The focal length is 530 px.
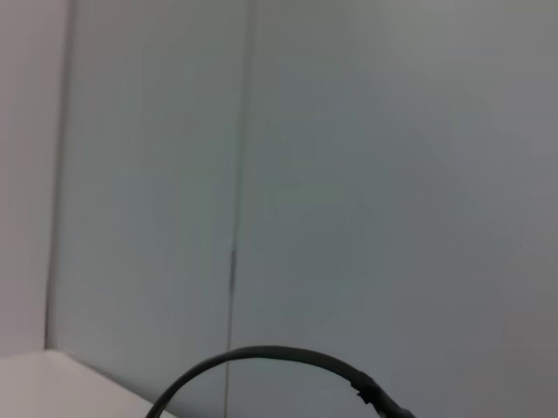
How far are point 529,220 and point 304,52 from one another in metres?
0.26

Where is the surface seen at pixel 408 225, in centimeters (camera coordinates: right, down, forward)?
(9.8, 1.2, 42.0)

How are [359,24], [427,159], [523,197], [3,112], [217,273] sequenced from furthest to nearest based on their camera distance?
[3,112], [217,273], [359,24], [427,159], [523,197]

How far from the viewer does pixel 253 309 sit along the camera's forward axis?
1.782 ft

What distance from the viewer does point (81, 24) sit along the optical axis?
74.8cm

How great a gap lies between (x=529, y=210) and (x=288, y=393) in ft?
0.93

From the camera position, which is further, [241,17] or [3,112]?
[3,112]

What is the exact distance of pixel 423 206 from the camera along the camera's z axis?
1.349 ft

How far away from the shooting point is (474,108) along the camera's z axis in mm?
385

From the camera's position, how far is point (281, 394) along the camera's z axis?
51.6 centimetres

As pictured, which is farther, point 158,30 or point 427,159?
point 158,30

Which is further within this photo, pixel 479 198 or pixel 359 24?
pixel 359 24

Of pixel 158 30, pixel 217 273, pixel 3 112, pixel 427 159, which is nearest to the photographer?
pixel 427 159

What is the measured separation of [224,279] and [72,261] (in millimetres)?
314

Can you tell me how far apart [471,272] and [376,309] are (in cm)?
8.9

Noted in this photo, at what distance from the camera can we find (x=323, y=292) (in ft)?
1.57

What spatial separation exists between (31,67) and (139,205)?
0.849 feet

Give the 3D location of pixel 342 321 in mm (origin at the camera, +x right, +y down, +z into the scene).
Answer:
(50, 98, 464)

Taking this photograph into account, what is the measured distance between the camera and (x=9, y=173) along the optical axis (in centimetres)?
73.4

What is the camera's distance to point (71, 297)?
2.545 ft

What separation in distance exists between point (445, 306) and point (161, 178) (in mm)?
381

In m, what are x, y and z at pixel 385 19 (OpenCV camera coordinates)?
(0.083, -0.157, 0.438)

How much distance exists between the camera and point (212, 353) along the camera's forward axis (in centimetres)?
58.6
